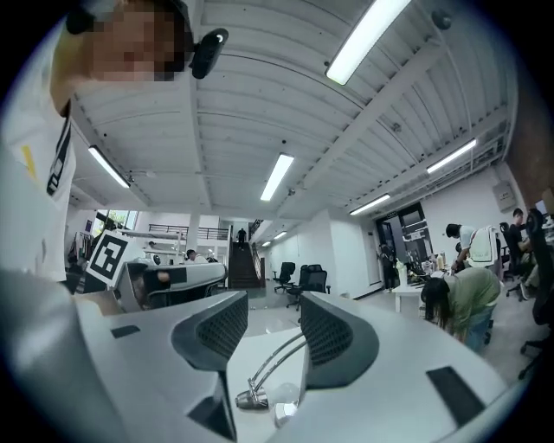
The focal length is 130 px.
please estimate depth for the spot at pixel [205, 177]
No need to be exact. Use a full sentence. The distance between the lens and the spot at pixel [205, 177] is 238 centimeters.
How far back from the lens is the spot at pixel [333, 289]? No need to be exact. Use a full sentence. The spot at pixel [333, 289] lies at roughly 322 centimeters from the camera.
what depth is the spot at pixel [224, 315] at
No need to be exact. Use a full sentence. The camera sees the spot at pixel [224, 315] at a depth of 7 centimeters.
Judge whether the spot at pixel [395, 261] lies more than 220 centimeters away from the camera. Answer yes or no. yes
